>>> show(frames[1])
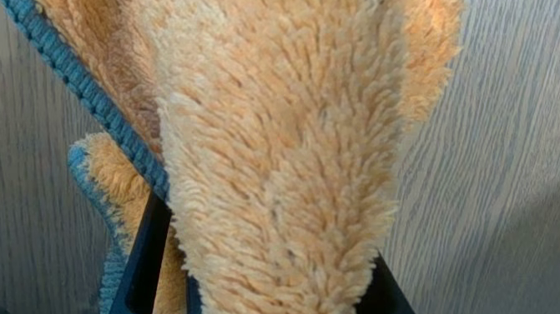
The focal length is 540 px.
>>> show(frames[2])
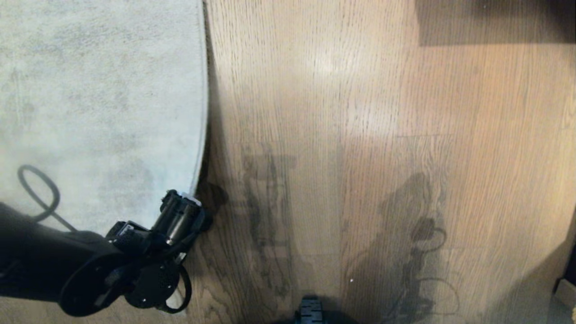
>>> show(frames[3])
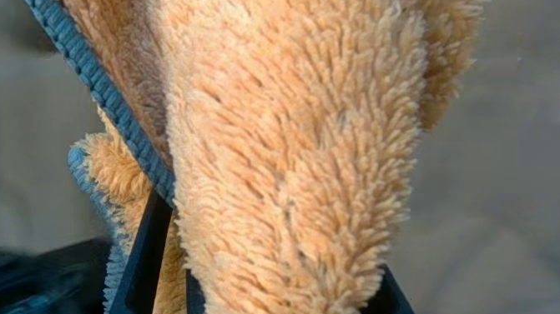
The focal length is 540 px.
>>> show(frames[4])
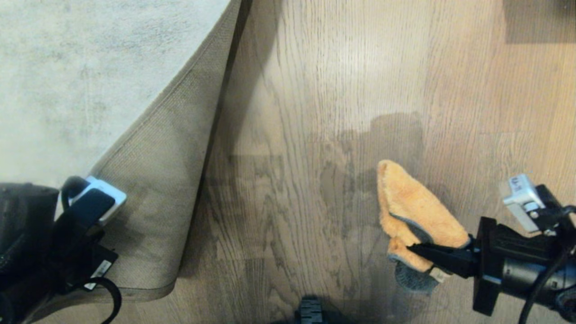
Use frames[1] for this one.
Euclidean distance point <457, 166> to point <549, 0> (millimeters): 137
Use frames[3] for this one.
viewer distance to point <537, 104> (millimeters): 291
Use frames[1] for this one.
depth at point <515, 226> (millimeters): 504
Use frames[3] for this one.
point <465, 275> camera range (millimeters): 349
